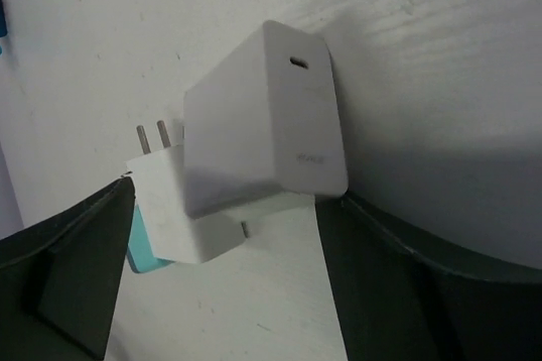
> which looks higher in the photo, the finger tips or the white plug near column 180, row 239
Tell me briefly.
The finger tips are higher in the photo.
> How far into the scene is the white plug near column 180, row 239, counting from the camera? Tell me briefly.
Somewhere near 19 centimetres.
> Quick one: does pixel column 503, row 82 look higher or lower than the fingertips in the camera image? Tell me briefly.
In the camera image, pixel column 503, row 82 appears higher than the fingertips.
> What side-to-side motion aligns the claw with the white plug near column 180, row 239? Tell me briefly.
Probably 2 centimetres to the left.
